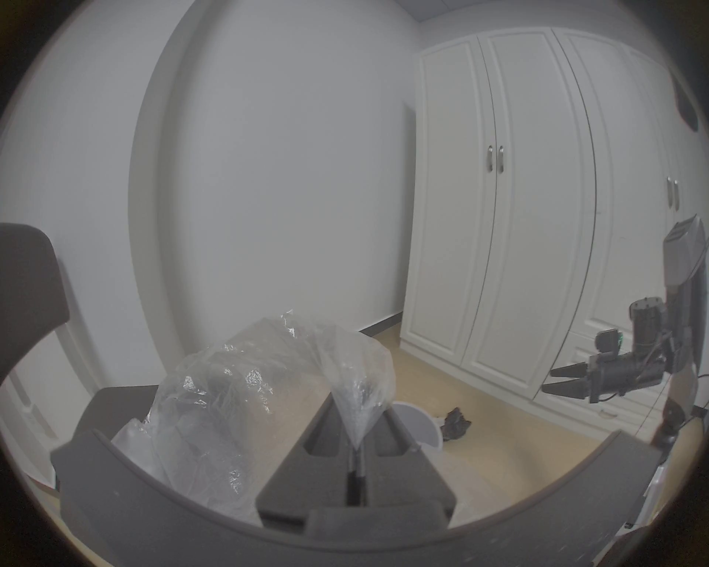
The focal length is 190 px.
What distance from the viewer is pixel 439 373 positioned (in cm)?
93.9

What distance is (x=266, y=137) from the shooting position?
55.9 centimetres

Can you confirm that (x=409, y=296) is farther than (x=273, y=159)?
Yes

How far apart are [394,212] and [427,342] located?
2.589 ft

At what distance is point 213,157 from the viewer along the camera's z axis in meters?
0.470

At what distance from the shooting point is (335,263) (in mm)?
932

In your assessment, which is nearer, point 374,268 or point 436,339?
point 436,339

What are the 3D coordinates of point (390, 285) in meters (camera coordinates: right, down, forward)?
(0.248, 0.009, 1.281)

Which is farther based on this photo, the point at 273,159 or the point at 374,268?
the point at 374,268

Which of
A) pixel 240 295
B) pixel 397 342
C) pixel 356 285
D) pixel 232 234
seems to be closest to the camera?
pixel 232 234

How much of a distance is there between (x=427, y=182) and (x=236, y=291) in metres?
0.970

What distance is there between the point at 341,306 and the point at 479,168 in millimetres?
936

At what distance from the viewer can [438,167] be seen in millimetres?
765

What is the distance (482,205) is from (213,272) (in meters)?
1.066

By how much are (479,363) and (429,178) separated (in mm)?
920

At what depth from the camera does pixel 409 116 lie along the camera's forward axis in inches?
38.76

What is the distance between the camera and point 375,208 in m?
1.013

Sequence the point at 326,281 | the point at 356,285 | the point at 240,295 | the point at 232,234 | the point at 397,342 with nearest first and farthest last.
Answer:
the point at 232,234 < the point at 240,295 < the point at 326,281 < the point at 356,285 < the point at 397,342

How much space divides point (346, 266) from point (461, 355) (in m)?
0.742

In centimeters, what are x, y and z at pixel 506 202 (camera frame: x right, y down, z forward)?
(59.5, -31.6, 58.7)

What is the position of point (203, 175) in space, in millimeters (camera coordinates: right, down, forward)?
(-491, -352, 470)

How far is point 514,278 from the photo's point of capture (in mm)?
620

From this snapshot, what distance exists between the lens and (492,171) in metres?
0.595
